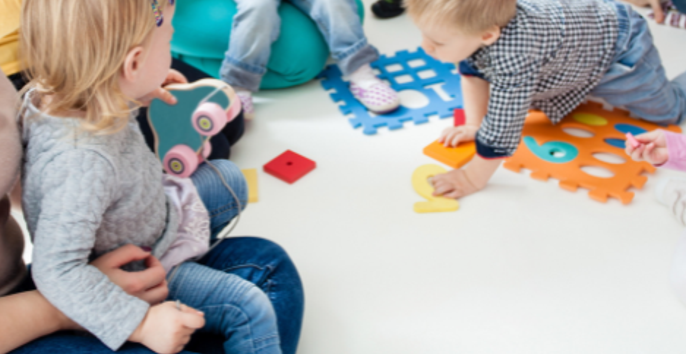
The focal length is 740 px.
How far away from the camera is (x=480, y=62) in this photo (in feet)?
5.38

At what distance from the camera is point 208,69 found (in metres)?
2.07

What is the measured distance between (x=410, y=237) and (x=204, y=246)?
1.78 feet

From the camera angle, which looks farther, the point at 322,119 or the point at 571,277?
the point at 322,119

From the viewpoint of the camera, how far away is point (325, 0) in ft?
6.63

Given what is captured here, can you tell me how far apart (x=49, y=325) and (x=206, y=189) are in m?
0.46

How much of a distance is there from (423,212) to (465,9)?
1.46 ft

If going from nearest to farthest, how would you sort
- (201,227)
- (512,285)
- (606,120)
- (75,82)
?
(75,82) < (201,227) < (512,285) < (606,120)

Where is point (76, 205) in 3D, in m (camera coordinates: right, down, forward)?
(-0.33, 0.04, 0.89)

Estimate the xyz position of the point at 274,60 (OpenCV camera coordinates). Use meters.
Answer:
(-0.19, -0.32, 2.00)

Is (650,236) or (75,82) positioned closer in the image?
(75,82)

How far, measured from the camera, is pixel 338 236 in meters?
1.57

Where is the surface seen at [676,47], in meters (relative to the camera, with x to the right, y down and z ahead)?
(0.96, -0.38, 2.20)

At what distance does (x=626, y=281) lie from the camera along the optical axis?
1.46m

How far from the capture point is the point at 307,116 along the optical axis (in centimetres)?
197

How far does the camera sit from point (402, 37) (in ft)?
7.56

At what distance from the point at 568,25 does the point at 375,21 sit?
86cm

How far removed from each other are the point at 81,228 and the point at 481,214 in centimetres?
97

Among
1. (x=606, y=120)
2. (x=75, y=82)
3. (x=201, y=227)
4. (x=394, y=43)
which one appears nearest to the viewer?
(x=75, y=82)

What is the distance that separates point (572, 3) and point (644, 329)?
0.75 meters

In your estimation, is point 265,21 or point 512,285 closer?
point 512,285

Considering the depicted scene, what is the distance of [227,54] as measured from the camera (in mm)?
1937

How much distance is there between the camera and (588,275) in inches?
58.0
